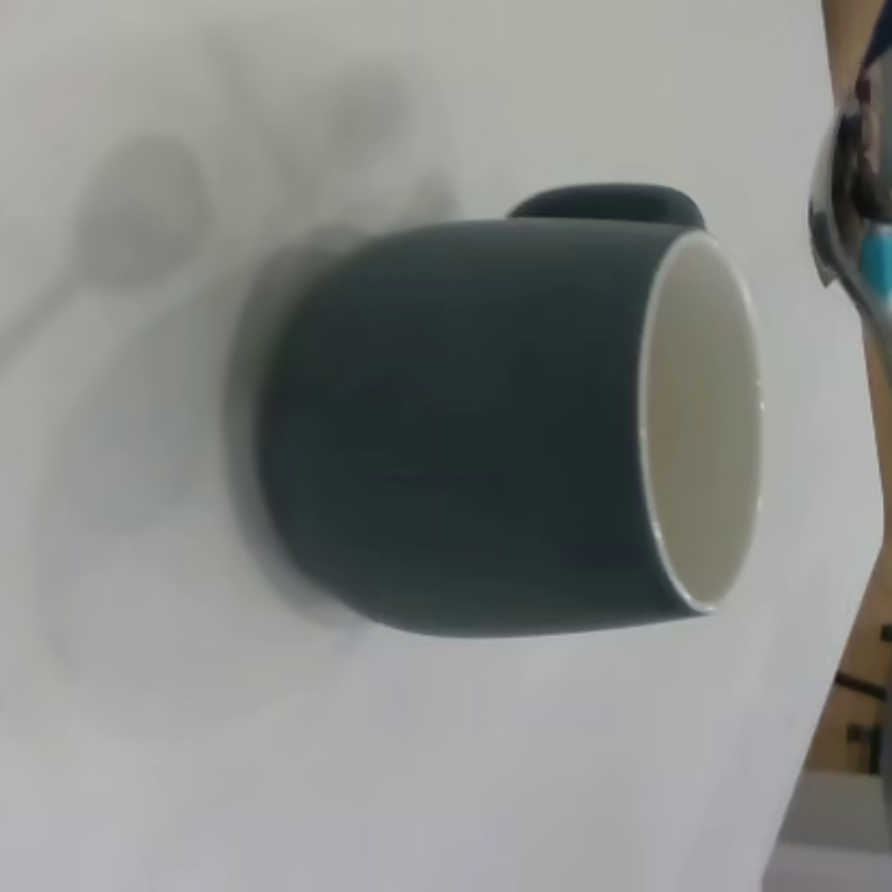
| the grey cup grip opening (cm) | 11.7 |
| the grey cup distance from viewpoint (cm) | 24.9 |
